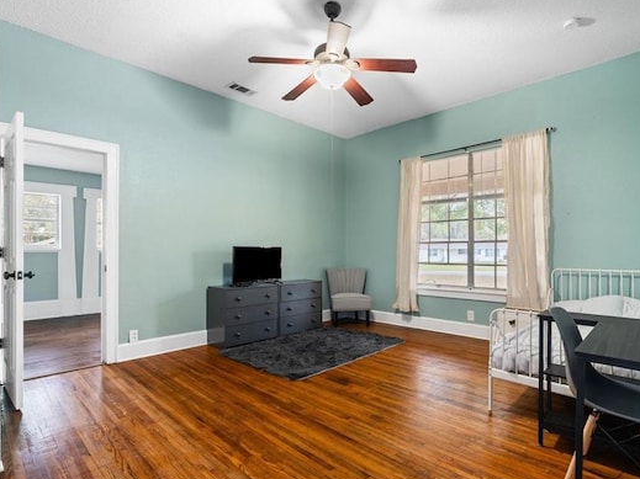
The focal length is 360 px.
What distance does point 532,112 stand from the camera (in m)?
4.22

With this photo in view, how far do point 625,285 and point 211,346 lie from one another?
443 centimetres

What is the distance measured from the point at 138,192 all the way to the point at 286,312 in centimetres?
223

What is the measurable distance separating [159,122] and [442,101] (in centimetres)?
345

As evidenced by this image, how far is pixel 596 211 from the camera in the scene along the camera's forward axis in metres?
3.75

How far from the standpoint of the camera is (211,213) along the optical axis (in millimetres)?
4529

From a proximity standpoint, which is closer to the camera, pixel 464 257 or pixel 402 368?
pixel 402 368

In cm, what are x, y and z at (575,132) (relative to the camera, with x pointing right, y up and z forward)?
(277, 116, 390)

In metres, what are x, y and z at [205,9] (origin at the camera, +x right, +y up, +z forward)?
(-0.91, 1.83, 2.93)

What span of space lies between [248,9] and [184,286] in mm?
2888

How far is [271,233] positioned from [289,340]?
1.57 metres

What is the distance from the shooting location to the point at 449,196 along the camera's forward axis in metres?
5.02

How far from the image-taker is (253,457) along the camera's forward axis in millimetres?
1994

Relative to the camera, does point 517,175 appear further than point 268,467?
Yes

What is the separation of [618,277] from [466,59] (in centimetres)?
268

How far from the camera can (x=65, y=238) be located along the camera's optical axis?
21.6 feet

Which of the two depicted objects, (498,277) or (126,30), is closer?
(126,30)

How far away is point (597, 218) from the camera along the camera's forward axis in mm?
3741

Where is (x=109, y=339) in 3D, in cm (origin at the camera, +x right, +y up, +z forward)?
(-207, -99, 360)

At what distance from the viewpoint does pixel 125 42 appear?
3.45 meters

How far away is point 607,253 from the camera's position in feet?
12.0

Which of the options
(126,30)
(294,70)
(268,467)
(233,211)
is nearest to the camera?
(268,467)

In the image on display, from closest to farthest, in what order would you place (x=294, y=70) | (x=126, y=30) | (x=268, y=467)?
(x=268, y=467), (x=126, y=30), (x=294, y=70)
